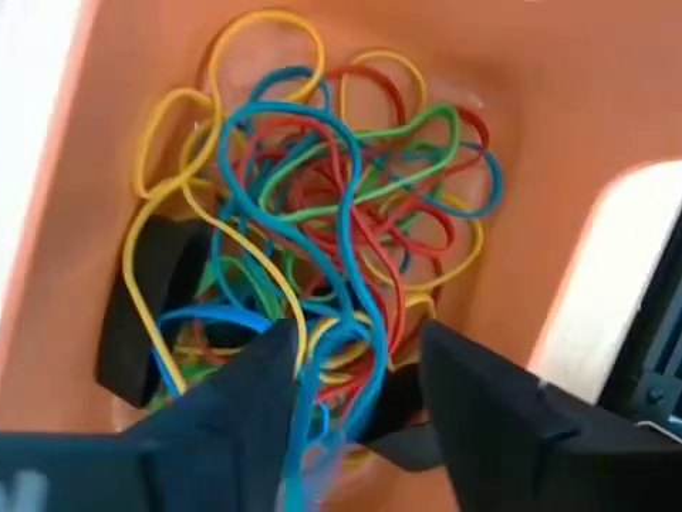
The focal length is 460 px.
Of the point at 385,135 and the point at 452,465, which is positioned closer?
the point at 452,465

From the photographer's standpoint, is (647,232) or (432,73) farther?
(647,232)

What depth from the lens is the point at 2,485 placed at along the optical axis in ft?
0.111

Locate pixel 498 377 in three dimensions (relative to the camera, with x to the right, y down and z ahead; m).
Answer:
(0.025, 0.020, 0.076)

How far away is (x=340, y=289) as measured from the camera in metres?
0.141

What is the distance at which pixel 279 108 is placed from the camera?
0.148 metres

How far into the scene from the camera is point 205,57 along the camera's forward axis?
0.149 meters

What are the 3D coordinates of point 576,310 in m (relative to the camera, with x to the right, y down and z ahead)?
(0.103, 0.024, 0.211)

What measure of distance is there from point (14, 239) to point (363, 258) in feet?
0.395

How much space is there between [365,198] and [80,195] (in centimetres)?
8.7

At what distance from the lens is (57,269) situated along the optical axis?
0.309 feet

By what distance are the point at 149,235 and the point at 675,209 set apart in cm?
22.0

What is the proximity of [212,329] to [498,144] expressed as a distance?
0.399ft

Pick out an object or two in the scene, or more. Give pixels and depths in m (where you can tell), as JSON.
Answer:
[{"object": "blue band", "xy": [267, 142]}, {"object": "orange bin", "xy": [85, 169], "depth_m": 0.094}]

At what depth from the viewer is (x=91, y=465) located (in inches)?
1.32

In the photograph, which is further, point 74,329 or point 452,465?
point 74,329

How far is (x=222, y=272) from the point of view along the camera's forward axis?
141mm

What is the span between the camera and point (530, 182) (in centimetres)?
16.6
